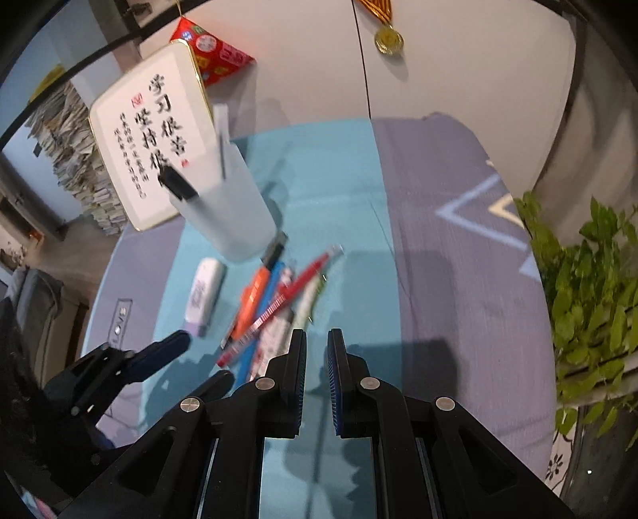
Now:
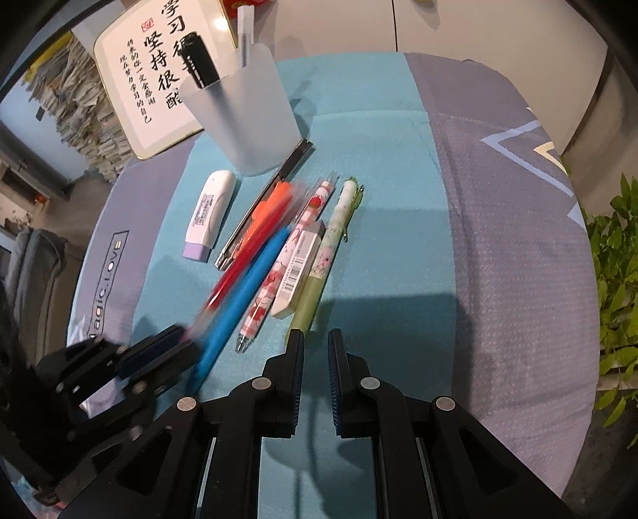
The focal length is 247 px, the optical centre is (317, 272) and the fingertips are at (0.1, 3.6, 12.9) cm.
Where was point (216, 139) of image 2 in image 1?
[203, 236]
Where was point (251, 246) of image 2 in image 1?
[242, 325]
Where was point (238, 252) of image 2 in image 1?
[231, 331]
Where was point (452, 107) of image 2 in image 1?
[411, 180]
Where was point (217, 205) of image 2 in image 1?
[209, 290]
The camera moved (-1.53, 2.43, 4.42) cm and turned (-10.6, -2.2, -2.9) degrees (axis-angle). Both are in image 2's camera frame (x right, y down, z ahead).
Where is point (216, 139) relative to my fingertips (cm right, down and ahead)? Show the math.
Same point in image 1: (203, 236)
Lens distortion: too large to triangulate
Estimated depth ~ 15.9 cm
Right of the camera ~ -7.8 cm
Down from the camera ~ -10.2 cm
Offset = (right, down, depth) - fingertips = (-7.8, -10.2, 15.9) - (0.1, 3.6, 12.9) = (-7.9, -13.8, 3.0) cm
Between the fingers? no
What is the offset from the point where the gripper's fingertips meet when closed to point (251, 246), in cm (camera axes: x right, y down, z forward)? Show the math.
Same point in image 1: (242, 325)
Lens distortion: too large to triangulate
Estimated depth ~ 16.1 cm
Right of the camera = (x - centre x) * depth / focal length = (251 - 317) * 16.1 / 247 = -4.3 cm
Down from the camera = (y - centre y) * depth / focal length = (246 - 272) * 16.1 / 247 = -1.7 cm
Offset = (right, down, depth) - fingertips = (-4.3, -1.7, 16.1) - (0.1, 3.6, 12.9) = (-4.4, -5.3, 3.2) cm
Between the fingers? no
